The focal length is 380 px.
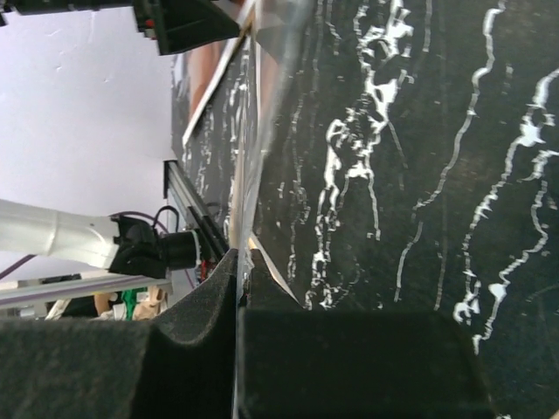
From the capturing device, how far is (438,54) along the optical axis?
7.56 inches

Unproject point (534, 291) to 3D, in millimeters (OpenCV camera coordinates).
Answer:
(105, 34, 160)

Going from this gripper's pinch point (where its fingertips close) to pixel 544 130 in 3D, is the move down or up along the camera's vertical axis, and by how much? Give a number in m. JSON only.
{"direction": "up", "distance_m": 0.050}

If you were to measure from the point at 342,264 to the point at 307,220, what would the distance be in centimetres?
5.6

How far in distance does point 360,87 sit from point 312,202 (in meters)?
0.099

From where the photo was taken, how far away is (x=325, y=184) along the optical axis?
290mm

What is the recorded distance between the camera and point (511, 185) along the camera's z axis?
0.542 feet

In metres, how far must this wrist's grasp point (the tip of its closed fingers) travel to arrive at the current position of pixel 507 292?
0.119

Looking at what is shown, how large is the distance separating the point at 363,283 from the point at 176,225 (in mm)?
608

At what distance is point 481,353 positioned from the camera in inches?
7.19

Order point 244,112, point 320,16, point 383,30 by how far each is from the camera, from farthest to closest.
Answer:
point 244,112 → point 320,16 → point 383,30

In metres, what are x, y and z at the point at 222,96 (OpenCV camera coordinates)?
(-0.074, -0.146, 0.486)

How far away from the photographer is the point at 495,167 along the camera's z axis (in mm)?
171

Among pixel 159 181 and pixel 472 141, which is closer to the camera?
pixel 472 141

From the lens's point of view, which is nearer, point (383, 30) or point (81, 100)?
point (383, 30)

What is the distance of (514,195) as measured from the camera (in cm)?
16.4

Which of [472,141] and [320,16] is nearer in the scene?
[472,141]

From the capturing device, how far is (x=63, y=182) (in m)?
0.774

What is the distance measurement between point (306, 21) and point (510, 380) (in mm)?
268

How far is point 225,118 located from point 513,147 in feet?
1.204

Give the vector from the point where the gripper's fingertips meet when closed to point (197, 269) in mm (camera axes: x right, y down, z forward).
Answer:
(-126, 83, 495)

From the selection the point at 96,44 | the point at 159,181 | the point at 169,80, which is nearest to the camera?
the point at 96,44

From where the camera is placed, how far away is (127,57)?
718mm

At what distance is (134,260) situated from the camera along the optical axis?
0.540 m

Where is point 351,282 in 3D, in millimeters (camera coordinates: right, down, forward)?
(51, 52, 270)

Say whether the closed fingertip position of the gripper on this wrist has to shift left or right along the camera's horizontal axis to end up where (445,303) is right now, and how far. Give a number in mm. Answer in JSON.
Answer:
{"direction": "right", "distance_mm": 101}
